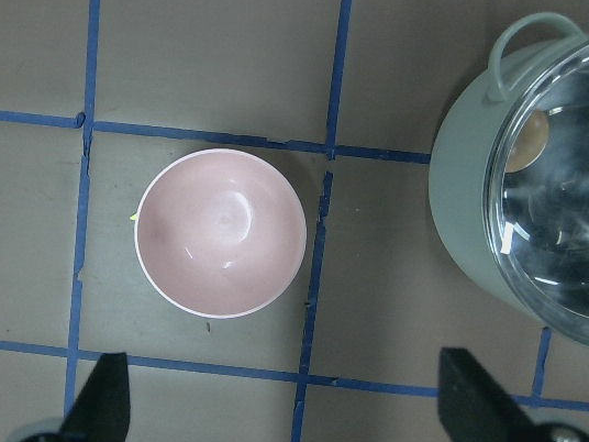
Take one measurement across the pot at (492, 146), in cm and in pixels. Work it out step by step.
Actual size ≈ 20.9 cm
Edge pixels: (508, 29), (508, 301)
Size in the image = 301 − 29 = 272 px
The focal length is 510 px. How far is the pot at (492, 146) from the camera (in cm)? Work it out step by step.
Distance from the camera = focal length × actual size / size in the image = 510 × 20.9 / 272 = 39.2 cm
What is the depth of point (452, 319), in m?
0.512
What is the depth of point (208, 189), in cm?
49.1
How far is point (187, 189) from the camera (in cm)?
48.6
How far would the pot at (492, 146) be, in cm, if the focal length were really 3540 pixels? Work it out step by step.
Distance from the camera = focal length × actual size / size in the image = 3540 × 20.9 / 272 = 272.0 cm
